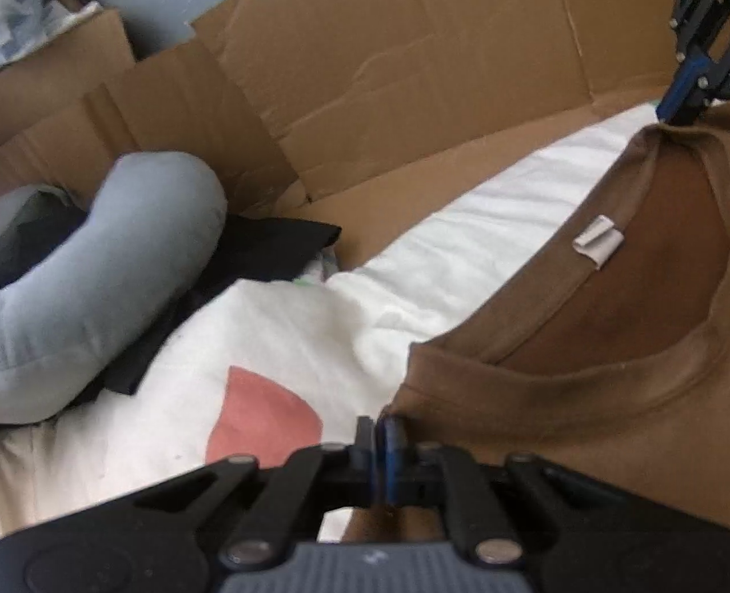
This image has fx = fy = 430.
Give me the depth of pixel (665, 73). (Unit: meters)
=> 0.299
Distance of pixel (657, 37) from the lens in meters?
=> 0.274
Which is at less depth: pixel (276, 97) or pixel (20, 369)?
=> pixel (20, 369)
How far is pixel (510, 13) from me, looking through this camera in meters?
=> 0.292
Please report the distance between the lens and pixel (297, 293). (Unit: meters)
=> 0.245
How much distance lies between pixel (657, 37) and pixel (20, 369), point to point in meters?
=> 0.575
